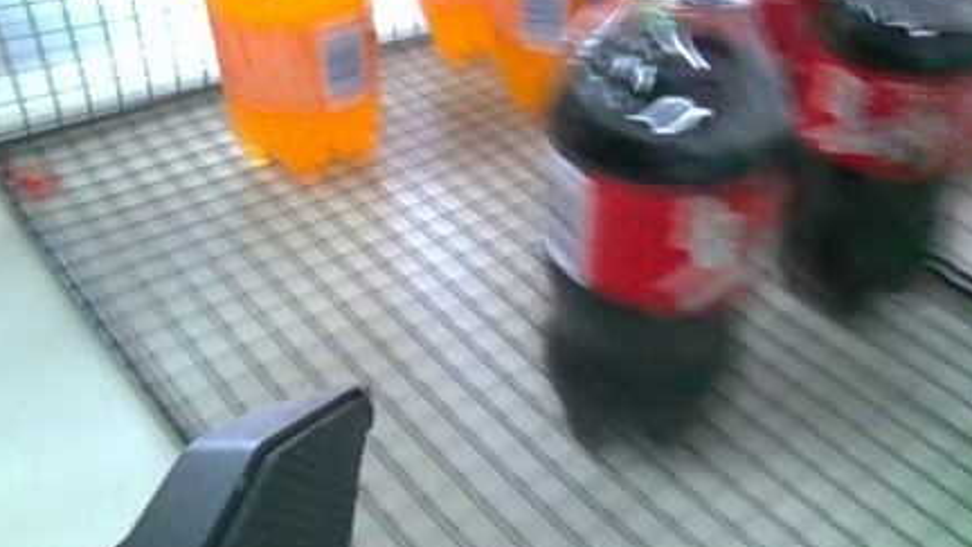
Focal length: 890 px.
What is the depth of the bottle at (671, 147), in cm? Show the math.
Actual size ≈ 6.0 cm
Endpoints: (551, 145), (781, 150)
Apparent size = √((781 - 551)² + (150 - 145)²) = 230 px
Distance from the camera = focal length · actual size / apparent size = 890 · 6.0 / 230 = 23.2 cm
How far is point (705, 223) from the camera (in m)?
0.237
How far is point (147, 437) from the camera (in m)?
0.262
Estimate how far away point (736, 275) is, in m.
0.261
